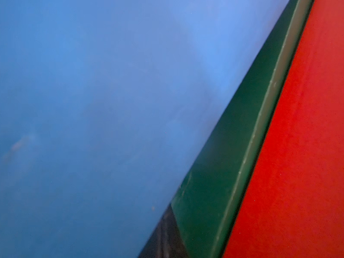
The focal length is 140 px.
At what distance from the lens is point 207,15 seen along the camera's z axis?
0.06 meters

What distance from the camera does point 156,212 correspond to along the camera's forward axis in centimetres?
6.6

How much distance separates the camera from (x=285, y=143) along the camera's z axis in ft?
0.31

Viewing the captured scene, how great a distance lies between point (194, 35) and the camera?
61 mm

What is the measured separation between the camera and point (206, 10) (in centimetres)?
6.2

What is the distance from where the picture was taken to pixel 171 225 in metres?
0.07

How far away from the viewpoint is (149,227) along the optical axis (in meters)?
0.07

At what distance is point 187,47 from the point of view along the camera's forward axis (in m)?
0.06
